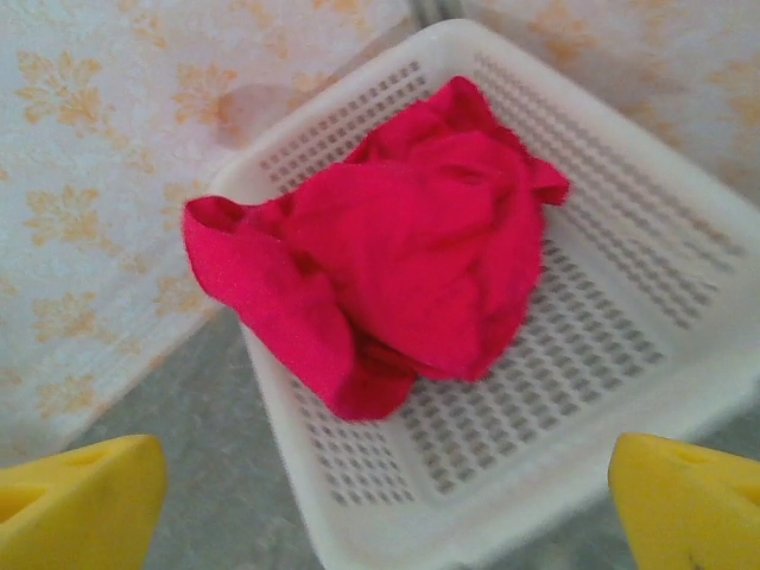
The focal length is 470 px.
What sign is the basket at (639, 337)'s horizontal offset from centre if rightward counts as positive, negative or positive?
positive

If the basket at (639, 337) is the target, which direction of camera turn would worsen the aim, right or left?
left

